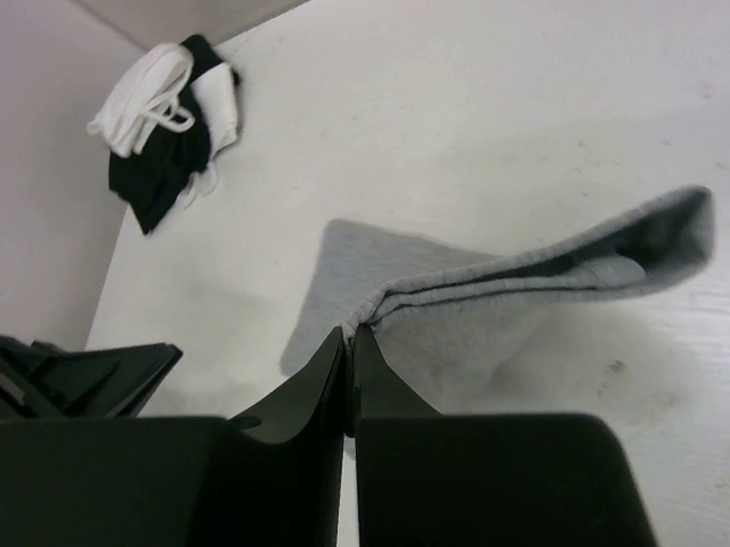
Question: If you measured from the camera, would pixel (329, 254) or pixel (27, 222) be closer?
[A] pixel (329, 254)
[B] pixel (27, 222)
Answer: A

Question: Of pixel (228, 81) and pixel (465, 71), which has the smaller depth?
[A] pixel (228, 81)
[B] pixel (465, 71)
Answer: B

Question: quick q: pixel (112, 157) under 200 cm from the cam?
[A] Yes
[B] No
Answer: A

